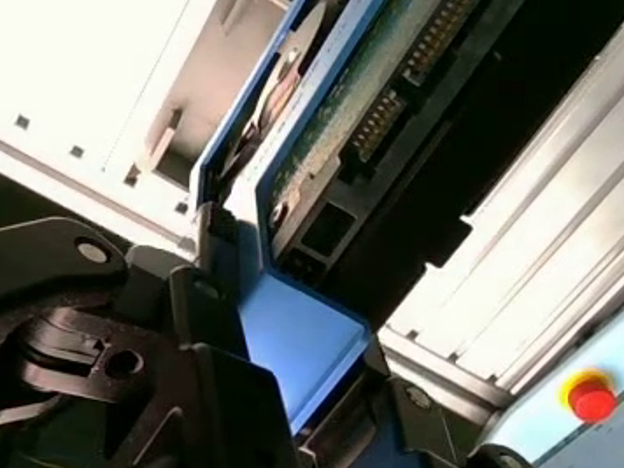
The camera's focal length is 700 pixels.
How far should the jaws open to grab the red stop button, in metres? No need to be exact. ~0.03 meters.
